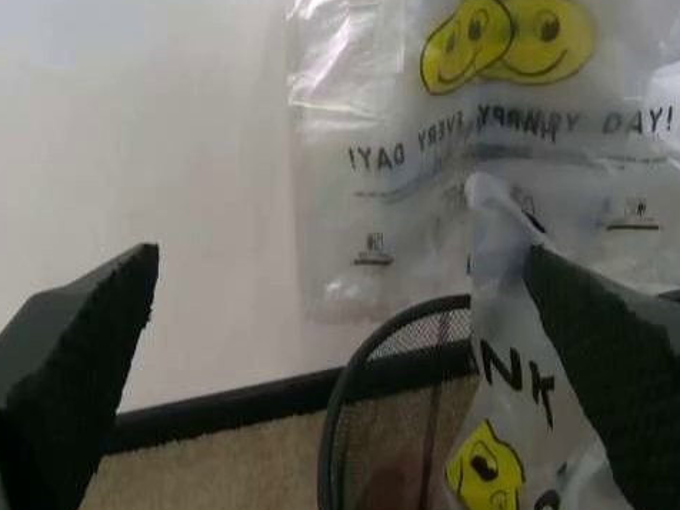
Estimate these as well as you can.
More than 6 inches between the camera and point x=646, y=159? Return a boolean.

True

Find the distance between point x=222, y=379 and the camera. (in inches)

22.0

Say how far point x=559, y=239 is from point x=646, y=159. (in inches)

3.4

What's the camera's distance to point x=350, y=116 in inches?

14.7

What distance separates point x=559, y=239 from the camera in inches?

18.0

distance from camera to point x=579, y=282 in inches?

4.3

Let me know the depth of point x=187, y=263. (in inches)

18.6

